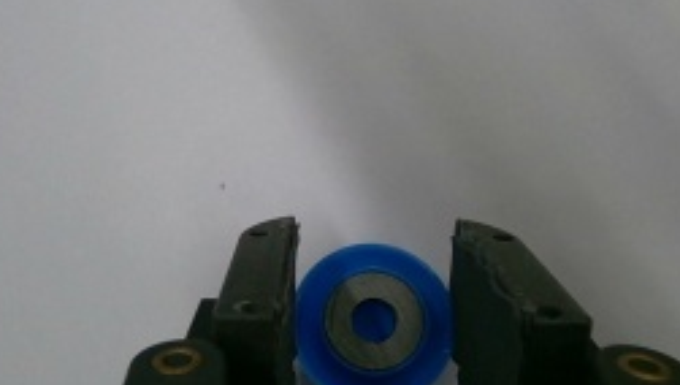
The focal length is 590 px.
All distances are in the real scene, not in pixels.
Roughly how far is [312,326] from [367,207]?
0.043 metres

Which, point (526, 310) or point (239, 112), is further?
point (239, 112)

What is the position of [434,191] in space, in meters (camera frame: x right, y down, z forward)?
(0.020, 0.000, 0.127)

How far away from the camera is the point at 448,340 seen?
90 millimetres

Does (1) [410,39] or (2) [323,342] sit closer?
(2) [323,342]

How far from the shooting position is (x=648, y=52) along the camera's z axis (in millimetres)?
142

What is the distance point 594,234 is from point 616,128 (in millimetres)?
26

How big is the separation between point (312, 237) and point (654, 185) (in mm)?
74

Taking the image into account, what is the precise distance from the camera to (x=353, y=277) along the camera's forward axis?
3.49 inches

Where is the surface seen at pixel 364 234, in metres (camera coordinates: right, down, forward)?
(0.005, 0.009, 0.123)

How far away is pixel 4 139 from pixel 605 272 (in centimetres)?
13.5

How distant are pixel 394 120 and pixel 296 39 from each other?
0.105 ft

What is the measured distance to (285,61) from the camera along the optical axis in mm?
141

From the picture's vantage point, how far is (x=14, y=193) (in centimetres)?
12.7

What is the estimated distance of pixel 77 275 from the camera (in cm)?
12.0

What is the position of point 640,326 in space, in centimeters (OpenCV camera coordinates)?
(5.9, 2.6, 11.6)

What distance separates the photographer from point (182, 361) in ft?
0.224

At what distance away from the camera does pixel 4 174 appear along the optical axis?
0.129 meters

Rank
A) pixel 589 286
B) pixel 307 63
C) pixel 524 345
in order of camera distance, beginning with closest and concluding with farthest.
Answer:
pixel 524 345 < pixel 589 286 < pixel 307 63

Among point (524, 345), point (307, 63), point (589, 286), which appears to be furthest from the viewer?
point (307, 63)

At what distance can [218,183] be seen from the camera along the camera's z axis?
0.128 metres

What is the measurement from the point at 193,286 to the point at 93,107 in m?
0.051

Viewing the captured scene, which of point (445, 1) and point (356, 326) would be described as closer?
point (356, 326)
